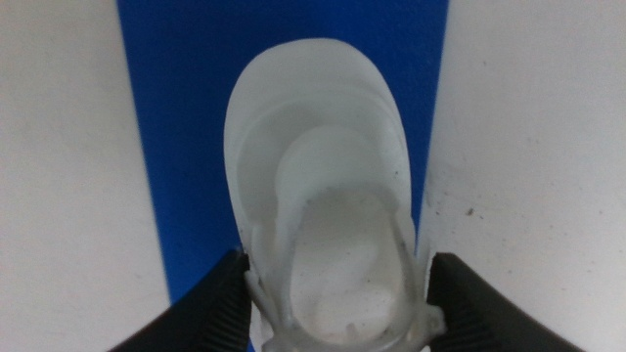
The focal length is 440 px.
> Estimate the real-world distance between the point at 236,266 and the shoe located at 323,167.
about 0.040 m
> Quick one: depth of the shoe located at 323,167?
about 0.131 m
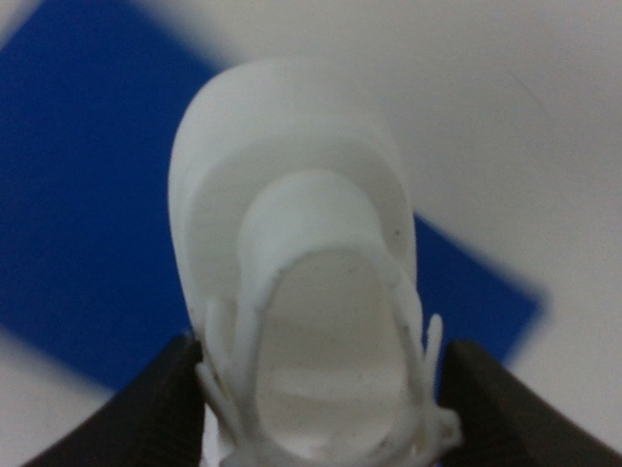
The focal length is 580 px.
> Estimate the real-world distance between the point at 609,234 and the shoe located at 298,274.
about 0.139 m
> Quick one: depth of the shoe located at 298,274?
about 0.133 m
